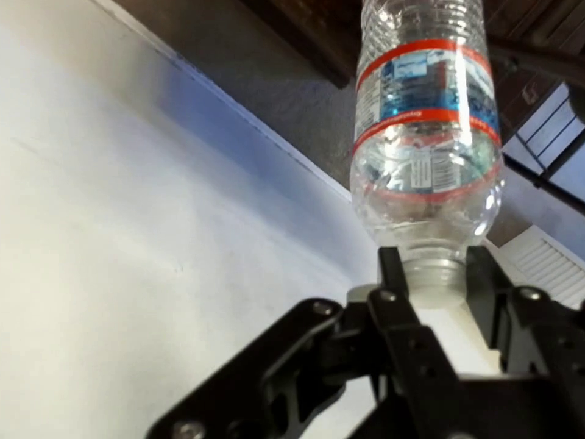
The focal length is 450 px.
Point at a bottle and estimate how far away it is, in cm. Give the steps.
Position in the image: (428, 122)
Edges: (353, 146), (500, 146)
Size in the image = 500 − 353 = 147 px
Physical size ≈ 6.0 cm
Distance = focal length × physical size / size in the image = 450 × 6.0 / 147 = 18.4 cm
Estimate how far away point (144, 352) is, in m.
0.292
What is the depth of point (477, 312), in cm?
15.6
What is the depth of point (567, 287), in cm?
172.4
